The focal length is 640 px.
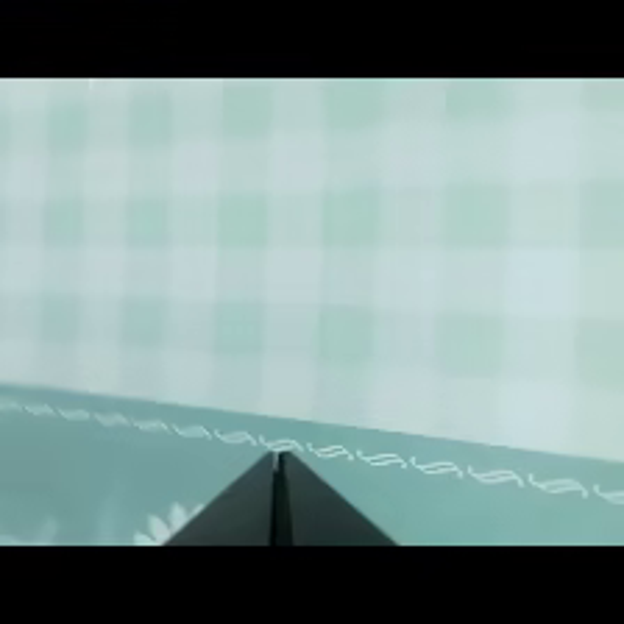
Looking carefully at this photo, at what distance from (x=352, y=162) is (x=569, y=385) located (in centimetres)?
19.8

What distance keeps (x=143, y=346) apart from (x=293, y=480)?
349mm

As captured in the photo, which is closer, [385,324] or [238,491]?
[238,491]

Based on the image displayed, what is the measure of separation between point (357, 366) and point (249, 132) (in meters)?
0.19

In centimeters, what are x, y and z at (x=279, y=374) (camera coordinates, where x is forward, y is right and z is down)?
(45.5, 0.6, 2.0)

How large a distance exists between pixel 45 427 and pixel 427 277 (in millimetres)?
339

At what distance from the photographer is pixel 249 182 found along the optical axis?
460 mm

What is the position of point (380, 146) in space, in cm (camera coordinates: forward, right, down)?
(42.2, 7.2, -13.3)

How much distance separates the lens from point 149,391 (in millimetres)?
499

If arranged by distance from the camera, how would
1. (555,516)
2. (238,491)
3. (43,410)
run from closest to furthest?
(238,491) < (555,516) < (43,410)

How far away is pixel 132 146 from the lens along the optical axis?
502 millimetres

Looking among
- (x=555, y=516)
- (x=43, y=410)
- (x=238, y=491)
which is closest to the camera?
(x=238, y=491)

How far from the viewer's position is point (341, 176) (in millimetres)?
433

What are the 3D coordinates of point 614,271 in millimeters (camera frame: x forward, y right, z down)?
(370, 198, -43)

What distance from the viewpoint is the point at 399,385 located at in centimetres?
42.2

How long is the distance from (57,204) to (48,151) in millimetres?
47

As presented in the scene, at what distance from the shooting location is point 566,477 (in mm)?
384

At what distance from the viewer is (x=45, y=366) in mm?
539

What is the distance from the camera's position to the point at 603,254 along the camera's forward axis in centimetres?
37.2

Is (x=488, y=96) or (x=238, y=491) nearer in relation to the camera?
(x=238, y=491)

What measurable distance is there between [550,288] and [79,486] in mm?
388

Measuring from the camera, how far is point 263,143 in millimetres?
457
